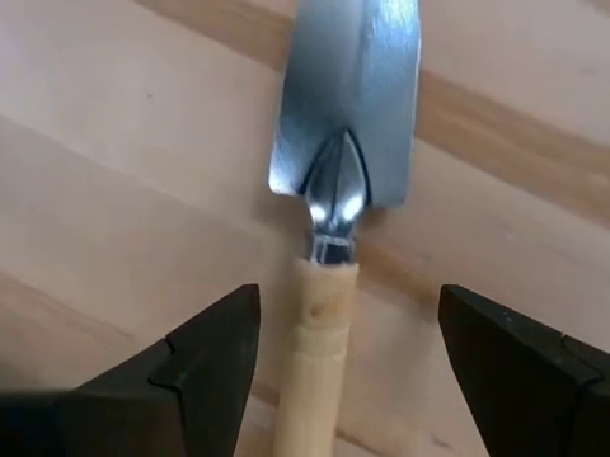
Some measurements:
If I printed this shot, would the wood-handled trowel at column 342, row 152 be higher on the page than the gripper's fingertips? yes
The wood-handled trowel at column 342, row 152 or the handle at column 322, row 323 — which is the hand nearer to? handle
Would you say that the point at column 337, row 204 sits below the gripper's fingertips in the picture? no
